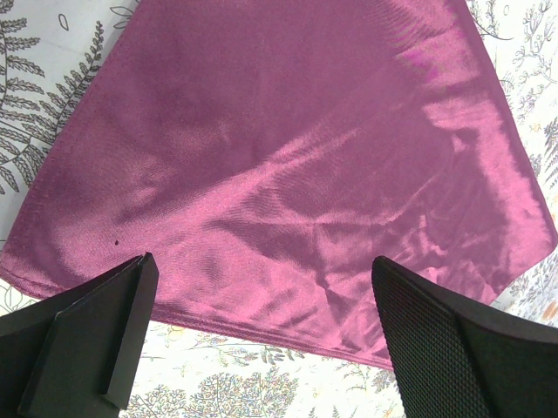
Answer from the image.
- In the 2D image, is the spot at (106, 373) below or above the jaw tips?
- below
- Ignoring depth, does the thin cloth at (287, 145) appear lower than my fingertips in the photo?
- no
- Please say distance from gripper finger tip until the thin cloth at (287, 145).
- 74 mm
